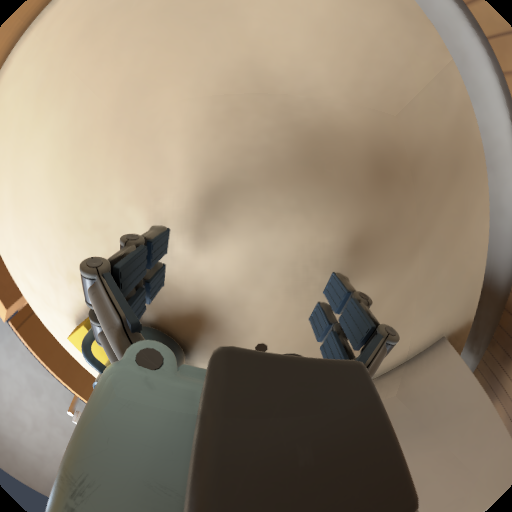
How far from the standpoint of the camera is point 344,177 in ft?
0.486

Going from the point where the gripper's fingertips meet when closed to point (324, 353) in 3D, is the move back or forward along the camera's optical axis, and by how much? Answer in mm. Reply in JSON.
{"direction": "back", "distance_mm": 24}

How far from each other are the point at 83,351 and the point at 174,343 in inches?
4.16

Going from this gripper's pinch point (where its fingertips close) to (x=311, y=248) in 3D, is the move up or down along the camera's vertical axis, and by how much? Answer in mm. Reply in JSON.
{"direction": "up", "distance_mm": 23}

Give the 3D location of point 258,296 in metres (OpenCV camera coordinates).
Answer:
(0.002, 0.038, 0.193)

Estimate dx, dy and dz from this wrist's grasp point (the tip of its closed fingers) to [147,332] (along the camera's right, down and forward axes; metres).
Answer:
(-0.114, 0.069, 0.050)

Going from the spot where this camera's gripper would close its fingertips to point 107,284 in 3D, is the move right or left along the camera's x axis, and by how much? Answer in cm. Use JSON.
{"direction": "left", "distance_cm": 5.0}

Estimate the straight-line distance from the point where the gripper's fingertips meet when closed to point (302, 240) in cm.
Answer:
5.9

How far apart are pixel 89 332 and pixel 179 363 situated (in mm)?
106

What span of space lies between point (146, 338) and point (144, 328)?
16mm

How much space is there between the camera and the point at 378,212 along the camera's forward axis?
0.523 ft

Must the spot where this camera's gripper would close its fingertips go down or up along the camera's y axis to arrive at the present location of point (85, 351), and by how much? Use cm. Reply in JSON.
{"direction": "down", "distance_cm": 7.3}

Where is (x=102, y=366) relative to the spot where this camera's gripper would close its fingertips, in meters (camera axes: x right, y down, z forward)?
(-0.142, 0.090, -0.007)

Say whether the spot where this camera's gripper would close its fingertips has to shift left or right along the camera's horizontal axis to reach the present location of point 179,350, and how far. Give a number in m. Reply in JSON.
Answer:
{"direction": "left", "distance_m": 0.083}

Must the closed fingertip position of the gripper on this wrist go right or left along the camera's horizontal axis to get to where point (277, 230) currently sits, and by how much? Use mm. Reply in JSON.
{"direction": "right", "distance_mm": 24}

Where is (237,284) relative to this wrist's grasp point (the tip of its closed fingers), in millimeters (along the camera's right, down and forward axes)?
(-10, 9, 38)

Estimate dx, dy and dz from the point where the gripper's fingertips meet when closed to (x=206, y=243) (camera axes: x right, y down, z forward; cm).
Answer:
(-3.5, -2.8, 2.2)

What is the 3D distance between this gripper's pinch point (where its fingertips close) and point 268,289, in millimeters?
47

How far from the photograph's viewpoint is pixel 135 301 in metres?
0.099

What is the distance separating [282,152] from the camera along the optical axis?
141 mm
